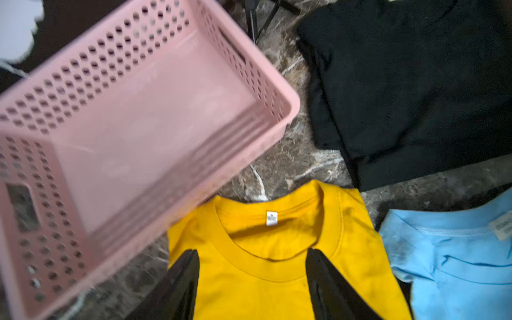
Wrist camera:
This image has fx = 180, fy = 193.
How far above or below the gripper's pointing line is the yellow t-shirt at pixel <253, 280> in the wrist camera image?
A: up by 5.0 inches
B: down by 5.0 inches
B: down by 5.0 inches
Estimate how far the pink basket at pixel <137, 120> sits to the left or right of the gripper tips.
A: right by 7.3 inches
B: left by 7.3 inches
B: left by 7.3 inches
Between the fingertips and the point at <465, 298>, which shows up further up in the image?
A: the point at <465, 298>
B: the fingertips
B: the fingertips
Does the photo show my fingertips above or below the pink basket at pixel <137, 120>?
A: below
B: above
A: below
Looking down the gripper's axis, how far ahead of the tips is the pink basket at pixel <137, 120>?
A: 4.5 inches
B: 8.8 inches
B: 8.8 inches
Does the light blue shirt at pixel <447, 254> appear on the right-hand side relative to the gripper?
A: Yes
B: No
A: Yes
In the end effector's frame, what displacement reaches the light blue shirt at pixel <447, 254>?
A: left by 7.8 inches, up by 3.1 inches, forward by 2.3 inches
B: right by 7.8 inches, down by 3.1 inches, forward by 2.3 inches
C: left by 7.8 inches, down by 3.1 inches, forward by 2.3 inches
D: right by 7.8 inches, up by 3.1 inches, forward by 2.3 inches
B: right by 7.8 inches, down by 3.1 inches, forward by 2.3 inches
